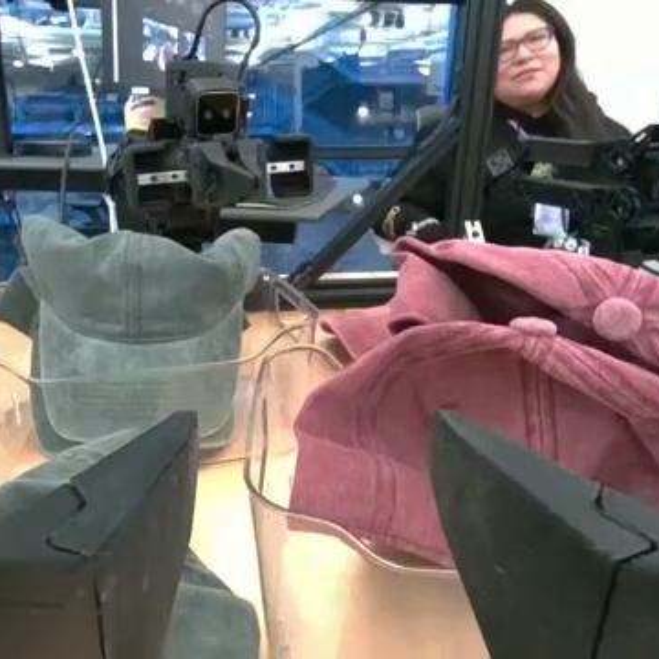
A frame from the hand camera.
What lateral correction lines the TCP up with the maroon hat seen at (599, 359) in millimetres? Positive means right. -> 119
Q: lateral offset of the carried grey hat seen at (140, 319) from the end effector's fingertips. I need it in millimetres. Count right as positive. -> -102
How far is the carried grey hat seen at (140, 319) beyond where the jaws currently end, along the gripper axis in millimetres? -> 311
